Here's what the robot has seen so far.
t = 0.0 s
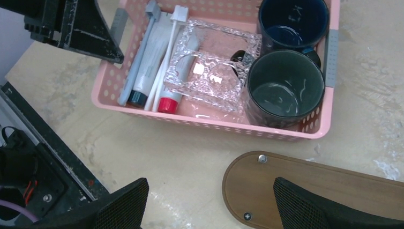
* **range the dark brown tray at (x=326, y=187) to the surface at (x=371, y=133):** 10.4 centimetres
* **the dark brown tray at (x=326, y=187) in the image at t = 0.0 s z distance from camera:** 28.0 centimetres
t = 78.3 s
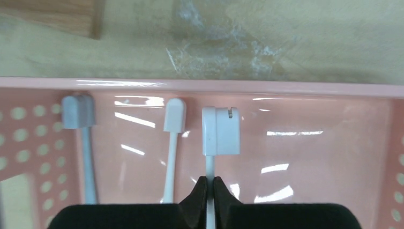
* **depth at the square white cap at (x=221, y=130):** 12.7 centimetres
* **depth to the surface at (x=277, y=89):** 10.9 centimetres
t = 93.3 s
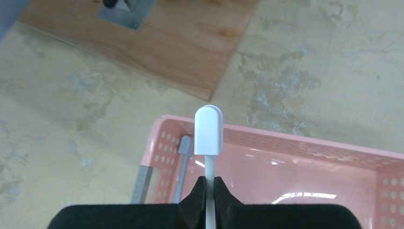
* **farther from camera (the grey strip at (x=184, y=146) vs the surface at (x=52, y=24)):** the surface at (x=52, y=24)
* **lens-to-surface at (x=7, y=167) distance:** 41.2 centimetres
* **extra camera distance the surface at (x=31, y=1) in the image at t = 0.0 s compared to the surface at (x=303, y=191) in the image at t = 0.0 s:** 13.5 centimetres
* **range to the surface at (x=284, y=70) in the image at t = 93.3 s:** 35.4 centimetres
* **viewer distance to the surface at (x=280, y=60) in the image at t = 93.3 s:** 36.0 centimetres
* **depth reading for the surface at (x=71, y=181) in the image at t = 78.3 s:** 20.9 centimetres
